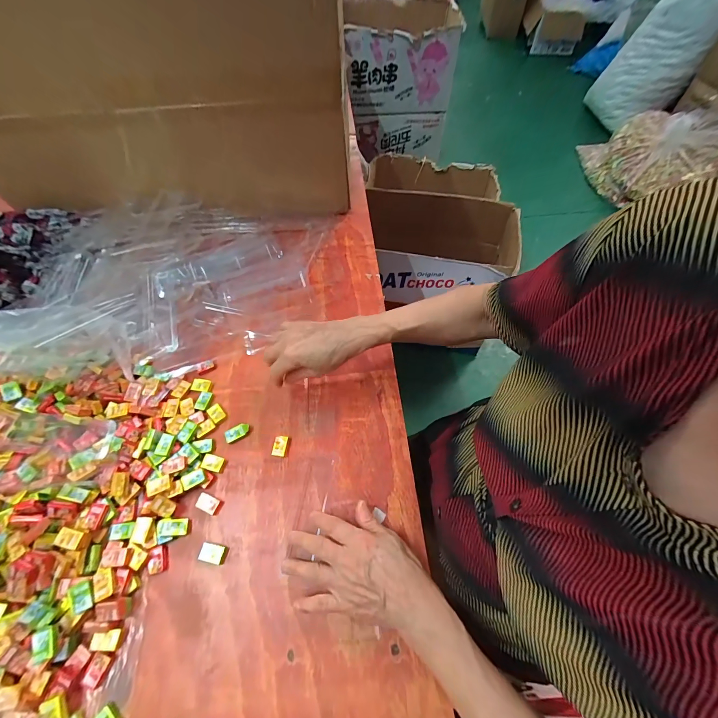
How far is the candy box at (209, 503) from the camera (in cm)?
38.1
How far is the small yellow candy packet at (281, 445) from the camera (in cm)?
41.0
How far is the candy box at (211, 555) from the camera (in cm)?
35.6
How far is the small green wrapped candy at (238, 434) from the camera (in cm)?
41.9
